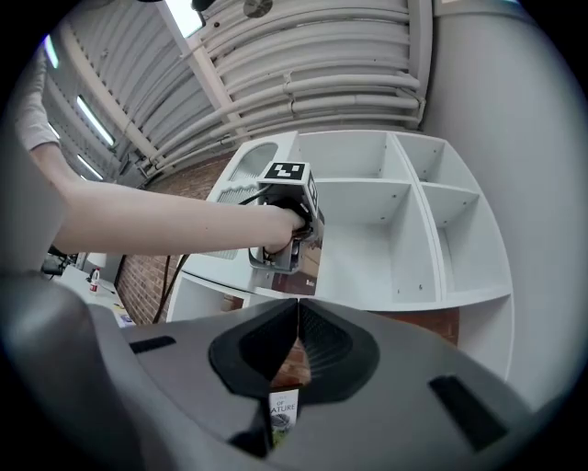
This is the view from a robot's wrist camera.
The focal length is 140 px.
**Roughly how far is the spot at pixel <301, 156> from the spot at pixel <207, 154> in the actual scene in m?**
1.622 m

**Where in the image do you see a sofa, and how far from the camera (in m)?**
not visible

**Which is closer to where the photo was taken from, the spot at pixel <370, 181> or the spot at pixel <333, 118>?**
the spot at pixel <370, 181>

**Pick the nearer of the white shelf seen at <367, 249> and the spot at pixel <183, 299>.**
the spot at pixel <183, 299>

